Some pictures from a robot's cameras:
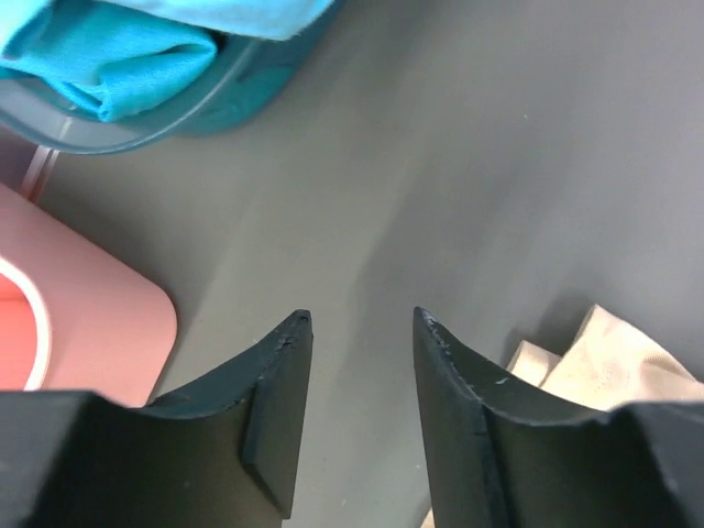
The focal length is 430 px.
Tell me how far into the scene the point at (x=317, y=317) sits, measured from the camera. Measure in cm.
21
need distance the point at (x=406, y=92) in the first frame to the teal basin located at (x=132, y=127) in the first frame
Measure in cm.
12
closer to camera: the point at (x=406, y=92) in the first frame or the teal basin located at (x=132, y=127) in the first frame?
teal basin located at (x=132, y=127) in the first frame
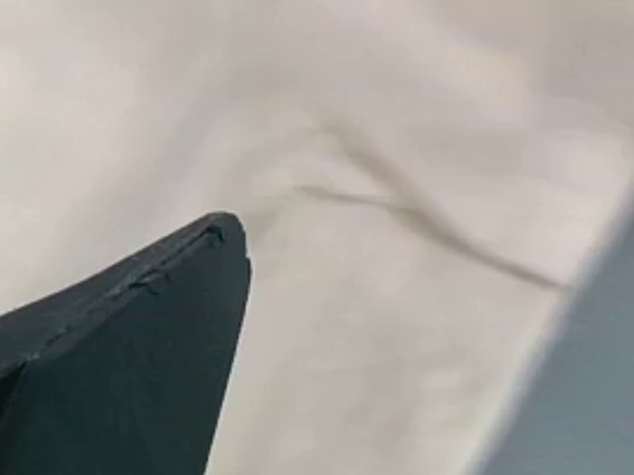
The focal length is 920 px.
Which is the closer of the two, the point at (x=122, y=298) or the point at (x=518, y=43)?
point at (x=122, y=298)
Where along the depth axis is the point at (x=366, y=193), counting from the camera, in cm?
27
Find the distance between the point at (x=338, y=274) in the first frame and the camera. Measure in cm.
21
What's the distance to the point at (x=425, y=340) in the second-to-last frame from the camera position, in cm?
12
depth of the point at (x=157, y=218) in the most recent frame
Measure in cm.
26
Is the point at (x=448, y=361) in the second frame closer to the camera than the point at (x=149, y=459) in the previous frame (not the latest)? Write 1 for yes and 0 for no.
0
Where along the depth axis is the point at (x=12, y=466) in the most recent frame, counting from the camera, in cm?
9
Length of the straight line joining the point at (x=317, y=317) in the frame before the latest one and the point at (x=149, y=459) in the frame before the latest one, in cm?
16
